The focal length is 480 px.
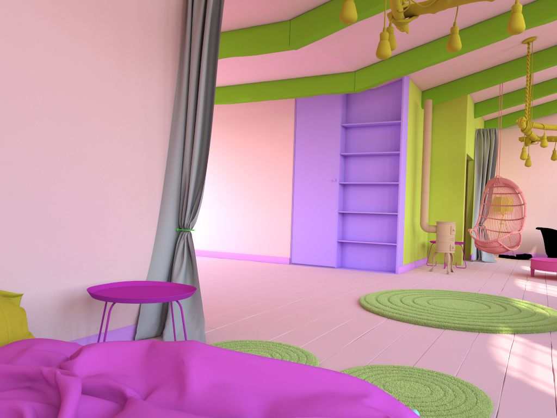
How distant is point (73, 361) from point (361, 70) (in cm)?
614

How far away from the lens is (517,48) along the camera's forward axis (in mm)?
7239

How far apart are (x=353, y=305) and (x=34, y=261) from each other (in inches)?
122

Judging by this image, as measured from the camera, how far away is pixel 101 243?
3.03m

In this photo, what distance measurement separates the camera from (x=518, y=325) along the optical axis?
3911mm

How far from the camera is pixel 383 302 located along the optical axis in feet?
15.4

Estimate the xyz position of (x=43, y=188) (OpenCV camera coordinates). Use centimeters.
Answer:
(-130, -14, 266)

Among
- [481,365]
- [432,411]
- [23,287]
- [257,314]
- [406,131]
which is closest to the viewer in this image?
[432,411]

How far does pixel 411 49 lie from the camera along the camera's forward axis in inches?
256

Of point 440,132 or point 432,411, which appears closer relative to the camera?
point 432,411

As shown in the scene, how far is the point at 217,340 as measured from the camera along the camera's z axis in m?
3.36

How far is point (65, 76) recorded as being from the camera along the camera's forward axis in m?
2.76

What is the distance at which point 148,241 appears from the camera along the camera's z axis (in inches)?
133

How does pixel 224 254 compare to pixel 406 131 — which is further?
pixel 224 254

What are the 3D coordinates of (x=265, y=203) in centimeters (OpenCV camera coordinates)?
(-22, -19, 849)

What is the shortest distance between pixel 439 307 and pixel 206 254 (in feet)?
17.5

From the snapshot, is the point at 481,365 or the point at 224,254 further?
the point at 224,254

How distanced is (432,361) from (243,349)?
120 centimetres

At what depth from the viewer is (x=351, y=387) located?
1.42 meters

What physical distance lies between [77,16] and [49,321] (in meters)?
1.77

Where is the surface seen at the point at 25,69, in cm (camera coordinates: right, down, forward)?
(-133, -77, 255)

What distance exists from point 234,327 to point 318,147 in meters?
4.77

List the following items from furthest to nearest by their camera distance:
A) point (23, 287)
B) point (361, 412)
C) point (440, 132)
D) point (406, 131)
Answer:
point (440, 132)
point (406, 131)
point (23, 287)
point (361, 412)
